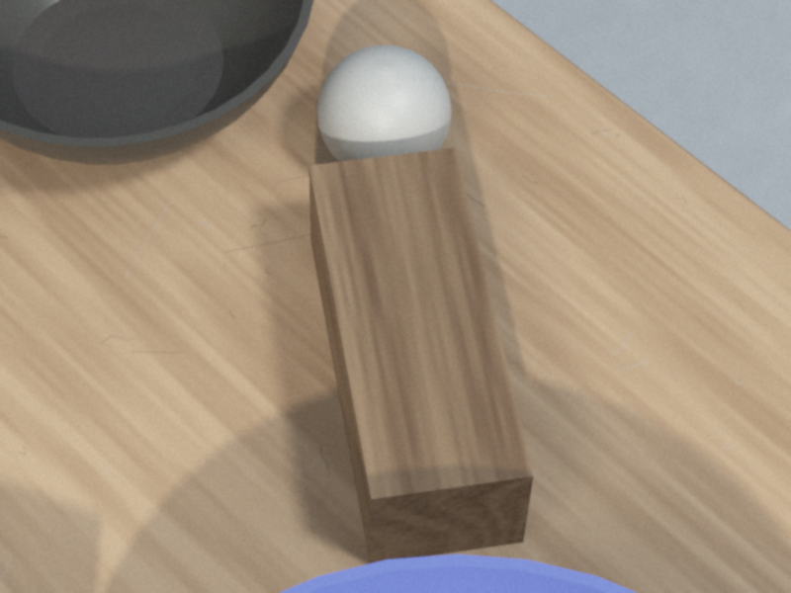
The point at (363, 306) and the ball located at (383, 105) sit about 7 cm from each other.
From the look of it, the block located at (417, 357) is 56 cm from the camera.
The z-distance from the camera to the point at (377, 60) is 61 cm.
The distance from the camera to the ball located at (383, 105) is 61 cm.
